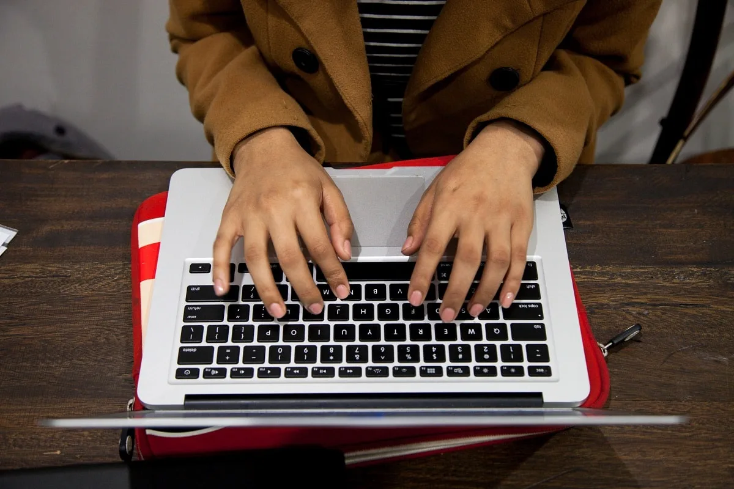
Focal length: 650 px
Roughly how much farther back than the laptop hinge at pixel x=363, y=401 is the point at x=545, y=42?
A) 65 mm B) 93 mm
B
How far is the black key at pixel x=375, y=271 away from the laptop at pixel x=355, y=329?
A) 339 mm B) 48 mm C) 177 mm D) 92 mm
B
What's the depth to the laptop keyboard?
A) 319 mm B) 153 mm C) 462 mm D) 221 mm
C
Report the depth value at the laptop at pixel x=355, y=329.
A) 763 mm B) 463 mm
B
